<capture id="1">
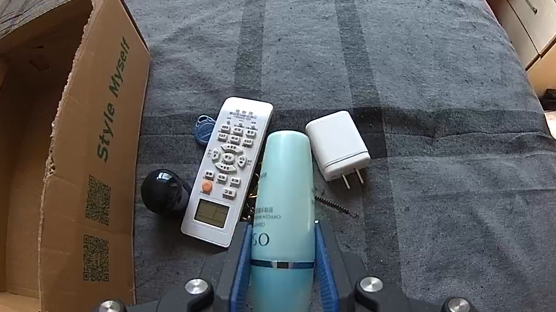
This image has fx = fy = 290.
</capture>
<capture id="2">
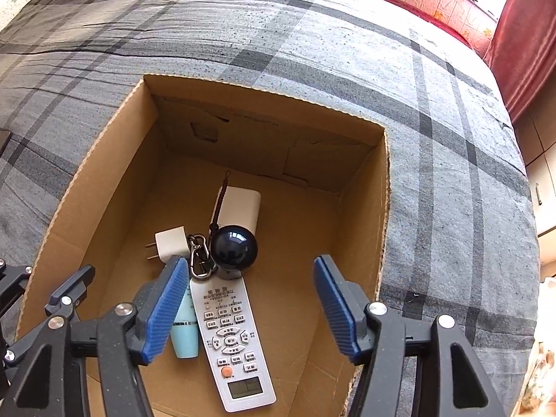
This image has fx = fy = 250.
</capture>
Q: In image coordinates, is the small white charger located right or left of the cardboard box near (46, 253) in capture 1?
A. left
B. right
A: B. right
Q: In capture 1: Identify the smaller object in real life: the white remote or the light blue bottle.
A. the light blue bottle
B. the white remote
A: A. the light blue bottle
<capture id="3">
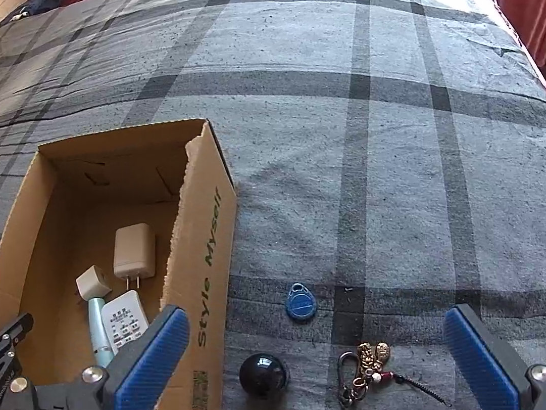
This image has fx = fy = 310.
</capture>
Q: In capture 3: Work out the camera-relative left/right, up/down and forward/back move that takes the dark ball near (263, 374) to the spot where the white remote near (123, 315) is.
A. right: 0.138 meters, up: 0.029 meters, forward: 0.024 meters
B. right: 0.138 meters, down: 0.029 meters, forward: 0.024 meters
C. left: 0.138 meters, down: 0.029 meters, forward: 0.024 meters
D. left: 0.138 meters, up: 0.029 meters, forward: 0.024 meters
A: D. left: 0.138 meters, up: 0.029 meters, forward: 0.024 meters
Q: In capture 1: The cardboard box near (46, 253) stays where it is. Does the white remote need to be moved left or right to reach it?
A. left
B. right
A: A. left
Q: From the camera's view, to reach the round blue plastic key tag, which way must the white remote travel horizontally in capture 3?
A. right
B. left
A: A. right
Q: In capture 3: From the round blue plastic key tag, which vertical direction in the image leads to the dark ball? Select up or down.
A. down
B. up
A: A. down
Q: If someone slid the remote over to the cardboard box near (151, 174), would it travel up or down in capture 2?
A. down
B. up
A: B. up
